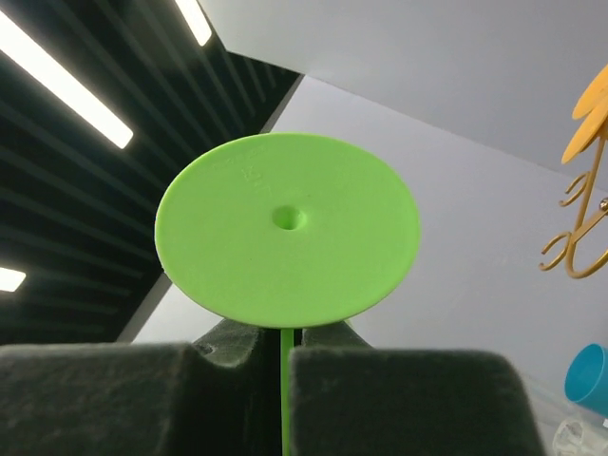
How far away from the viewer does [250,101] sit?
3146 mm

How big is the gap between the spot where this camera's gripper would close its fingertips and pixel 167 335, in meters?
0.866

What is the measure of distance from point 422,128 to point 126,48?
7.558 feet

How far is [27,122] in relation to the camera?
6.993 ft

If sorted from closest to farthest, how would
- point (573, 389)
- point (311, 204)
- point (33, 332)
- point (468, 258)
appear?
point (311, 204), point (573, 389), point (468, 258), point (33, 332)

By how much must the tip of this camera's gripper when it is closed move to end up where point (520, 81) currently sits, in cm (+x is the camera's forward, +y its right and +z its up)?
(52.6, 39.7, 29.4)

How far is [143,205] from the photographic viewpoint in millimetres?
3028

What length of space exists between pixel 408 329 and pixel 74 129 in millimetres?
2515

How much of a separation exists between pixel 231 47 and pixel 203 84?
197.9cm

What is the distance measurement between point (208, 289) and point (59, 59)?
8.891 feet

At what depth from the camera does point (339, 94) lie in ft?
3.333

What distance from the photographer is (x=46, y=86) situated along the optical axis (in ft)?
6.731

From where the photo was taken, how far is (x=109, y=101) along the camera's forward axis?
2.479 m

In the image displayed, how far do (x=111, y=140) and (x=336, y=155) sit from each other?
2.630 m

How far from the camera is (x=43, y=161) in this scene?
2298mm

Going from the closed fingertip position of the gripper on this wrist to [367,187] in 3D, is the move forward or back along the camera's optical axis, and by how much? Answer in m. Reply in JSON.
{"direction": "back", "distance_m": 0.040}

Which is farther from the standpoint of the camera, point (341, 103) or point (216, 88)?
point (216, 88)

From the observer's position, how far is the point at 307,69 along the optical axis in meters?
1.019

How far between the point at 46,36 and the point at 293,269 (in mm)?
2694

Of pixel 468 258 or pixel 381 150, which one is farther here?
pixel 381 150

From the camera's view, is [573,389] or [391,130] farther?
[391,130]

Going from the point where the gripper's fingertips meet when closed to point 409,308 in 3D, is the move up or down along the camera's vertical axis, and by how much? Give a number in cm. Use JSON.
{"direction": "down", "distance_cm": 15.1}

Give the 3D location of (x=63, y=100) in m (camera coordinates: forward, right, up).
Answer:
(2.091, -1.385, 0.742)

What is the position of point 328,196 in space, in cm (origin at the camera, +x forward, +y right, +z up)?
(10.7, 0.6, 1.0)

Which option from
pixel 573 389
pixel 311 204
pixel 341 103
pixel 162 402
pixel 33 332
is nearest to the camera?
pixel 162 402

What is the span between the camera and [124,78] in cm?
249.9

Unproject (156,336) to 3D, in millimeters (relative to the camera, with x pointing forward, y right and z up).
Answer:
(918, -373, -263)
